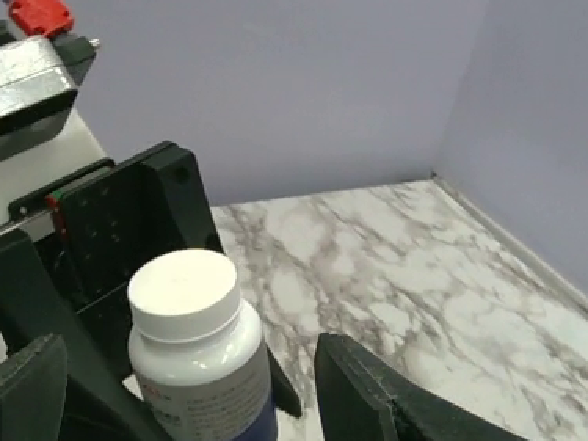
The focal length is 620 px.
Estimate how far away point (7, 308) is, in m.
0.218
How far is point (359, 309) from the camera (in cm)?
73.8
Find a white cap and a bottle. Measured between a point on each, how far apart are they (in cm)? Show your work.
White cap: pixel (182, 294), depth ~ 20.7 cm
Bottle: pixel (196, 338), depth ~ 20.3 cm
Gap across the image ~ 1.5 cm
Depth gap = 20.7 - 20.3 = 0.4 cm
Distance = sqrt(gap across the image**2 + depth gap**2) = sqrt(1.5**2 + 0.4**2) = 1.6 cm
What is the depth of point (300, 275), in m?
0.776
